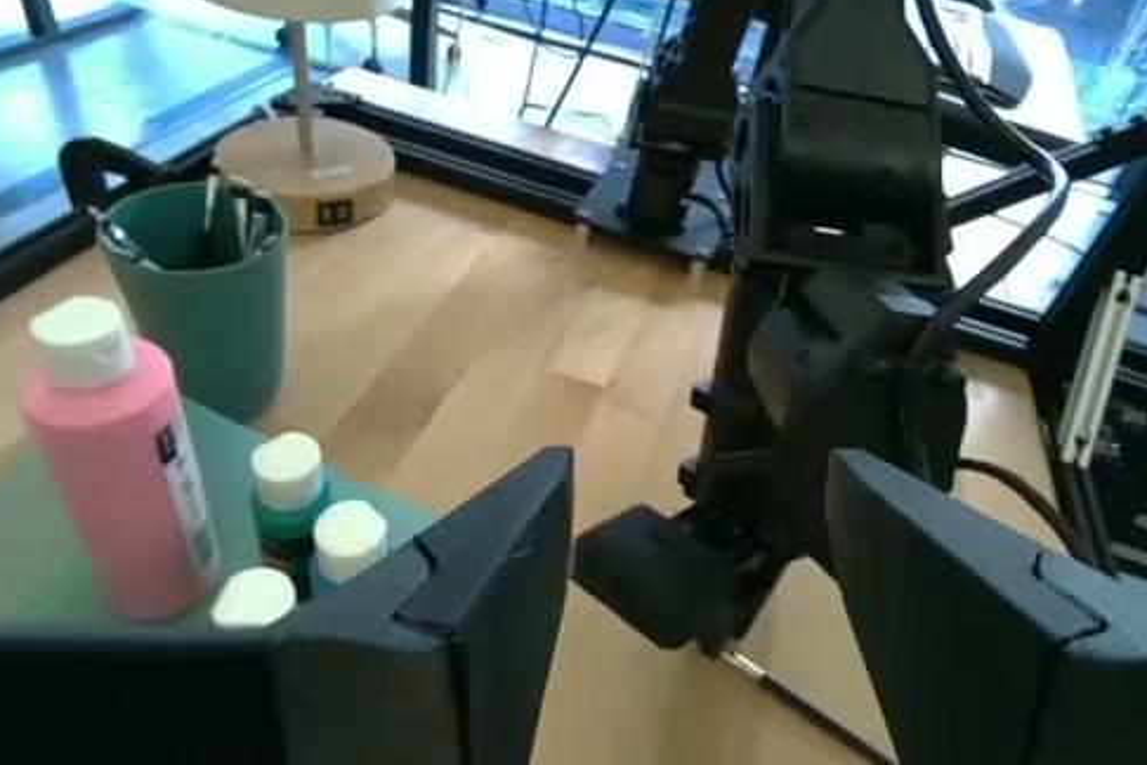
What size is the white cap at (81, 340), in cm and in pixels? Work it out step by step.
Actual size ≈ 3.3 cm
Edges: (69, 298), (96, 386)
Size in the image = √((96 - 69)² + (386 - 298)²) = 92 px
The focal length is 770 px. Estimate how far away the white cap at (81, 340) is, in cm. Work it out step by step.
Distance from the camera = focal length · actual size / size in the image = 770 · 3.3 / 92 = 27.6 cm
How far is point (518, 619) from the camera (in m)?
0.075
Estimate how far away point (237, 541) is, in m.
0.375
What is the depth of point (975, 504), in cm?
52.3
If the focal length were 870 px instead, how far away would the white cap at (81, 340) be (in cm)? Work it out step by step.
Distance from the camera = focal length · actual size / size in the image = 870 · 3.3 / 92 = 31.2 cm
